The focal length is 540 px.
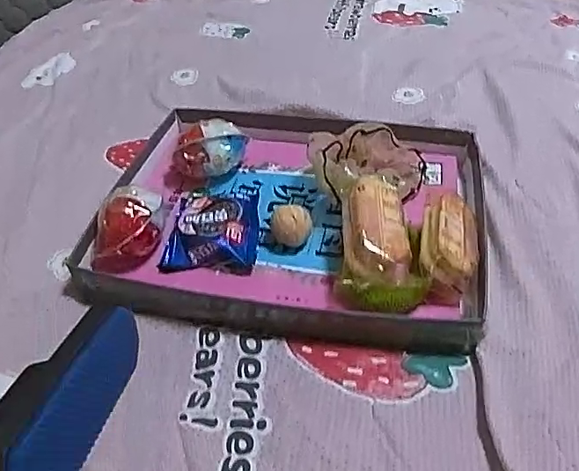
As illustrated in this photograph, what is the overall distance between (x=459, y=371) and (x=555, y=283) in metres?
0.110

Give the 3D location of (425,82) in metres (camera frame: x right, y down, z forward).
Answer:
(0.158, -0.178, 0.600)

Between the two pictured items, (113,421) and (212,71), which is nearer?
(113,421)

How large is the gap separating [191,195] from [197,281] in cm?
10.6

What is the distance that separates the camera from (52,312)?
0.392 metres

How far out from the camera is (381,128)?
47.3 cm

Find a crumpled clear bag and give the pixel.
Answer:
(366,153)

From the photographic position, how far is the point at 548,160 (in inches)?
19.08

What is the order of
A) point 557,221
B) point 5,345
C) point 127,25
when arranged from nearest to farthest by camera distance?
point 5,345 < point 557,221 < point 127,25

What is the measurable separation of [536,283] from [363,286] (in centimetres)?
13.5

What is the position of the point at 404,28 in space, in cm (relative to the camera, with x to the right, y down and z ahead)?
(16.5, -30.0, 73.4)

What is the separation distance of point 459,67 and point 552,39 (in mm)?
203

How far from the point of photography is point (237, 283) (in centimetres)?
40.8

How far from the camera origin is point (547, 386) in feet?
1.018

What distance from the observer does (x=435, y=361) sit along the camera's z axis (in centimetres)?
34.6

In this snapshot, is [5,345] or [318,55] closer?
[5,345]

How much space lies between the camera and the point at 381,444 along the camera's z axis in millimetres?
300

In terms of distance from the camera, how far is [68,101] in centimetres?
62.3
